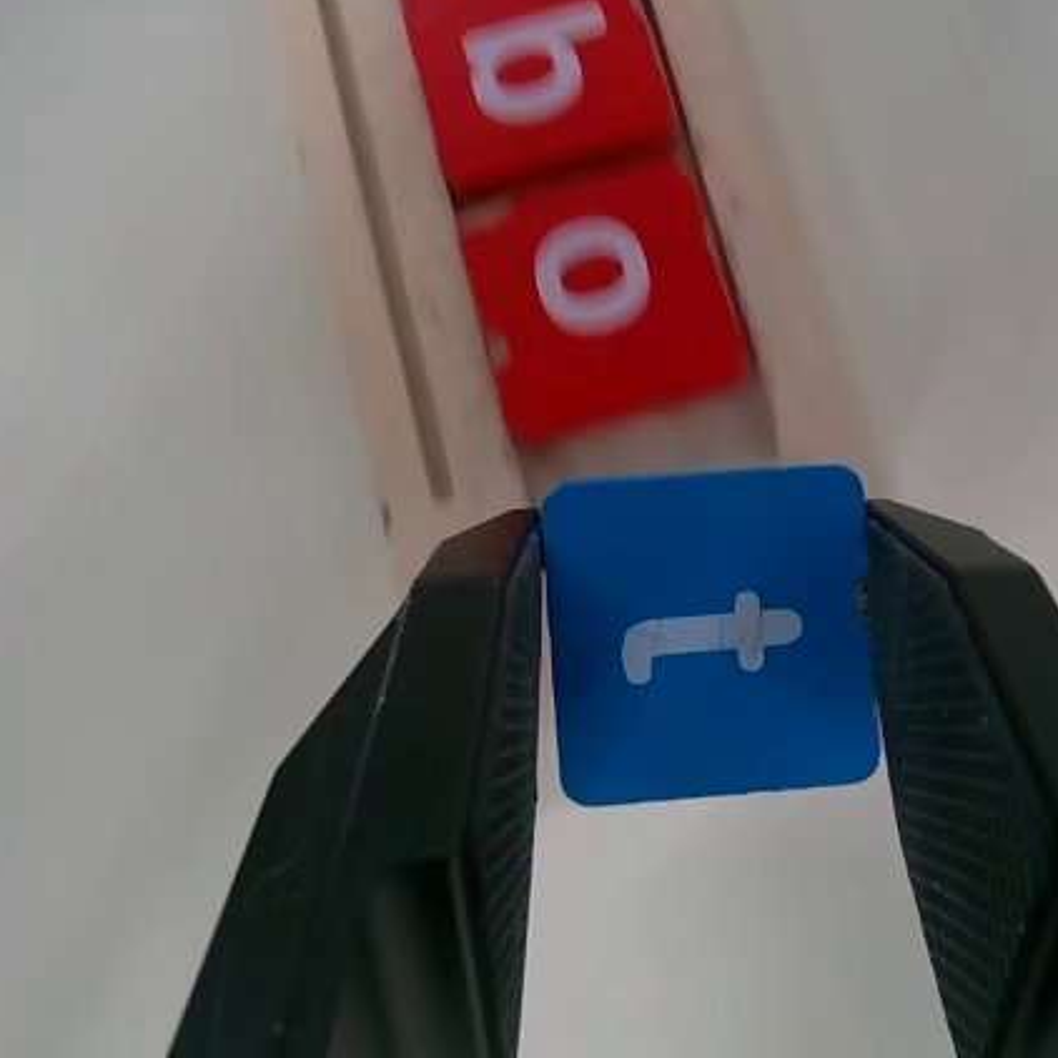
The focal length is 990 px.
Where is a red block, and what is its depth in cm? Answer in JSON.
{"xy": [542, 68], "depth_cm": 12.4}
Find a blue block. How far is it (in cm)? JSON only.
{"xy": [735, 695], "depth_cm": 9.9}
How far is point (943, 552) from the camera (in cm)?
8.1
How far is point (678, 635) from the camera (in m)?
0.098
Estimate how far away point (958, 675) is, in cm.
7.1
